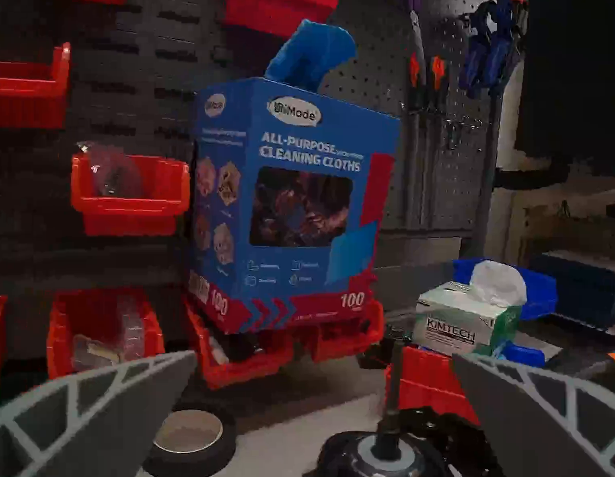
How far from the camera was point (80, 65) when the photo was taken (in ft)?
1.449

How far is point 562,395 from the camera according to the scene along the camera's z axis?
7.4 cm

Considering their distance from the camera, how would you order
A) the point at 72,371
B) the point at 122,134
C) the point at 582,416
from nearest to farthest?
the point at 582,416 < the point at 72,371 < the point at 122,134

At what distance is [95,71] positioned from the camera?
45.2cm

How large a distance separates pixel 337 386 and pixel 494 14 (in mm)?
705

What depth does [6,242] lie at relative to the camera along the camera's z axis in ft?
1.429

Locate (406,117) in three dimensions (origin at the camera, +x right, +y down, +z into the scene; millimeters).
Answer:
(179, -218, 695)

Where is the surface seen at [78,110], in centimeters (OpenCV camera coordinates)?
(-27.6, -15.4, 45.1)

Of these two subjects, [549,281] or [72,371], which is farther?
[549,281]

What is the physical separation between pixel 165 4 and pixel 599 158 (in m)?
0.664

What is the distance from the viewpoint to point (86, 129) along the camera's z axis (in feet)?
1.504

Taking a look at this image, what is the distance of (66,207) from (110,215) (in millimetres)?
158

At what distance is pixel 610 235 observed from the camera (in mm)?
996

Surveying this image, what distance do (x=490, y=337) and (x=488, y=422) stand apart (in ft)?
1.501

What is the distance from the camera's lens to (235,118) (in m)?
0.360

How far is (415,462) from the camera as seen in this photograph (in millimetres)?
151

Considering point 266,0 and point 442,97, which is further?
point 442,97

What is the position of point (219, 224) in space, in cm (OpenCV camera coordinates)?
(-8.6, -1.4, 38.5)

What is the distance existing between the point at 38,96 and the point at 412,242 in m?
0.657

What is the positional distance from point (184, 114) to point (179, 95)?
2.4cm

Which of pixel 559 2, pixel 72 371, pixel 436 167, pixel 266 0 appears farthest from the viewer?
pixel 436 167

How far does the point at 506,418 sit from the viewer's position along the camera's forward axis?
0.270ft

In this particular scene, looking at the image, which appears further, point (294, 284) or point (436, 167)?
point (436, 167)
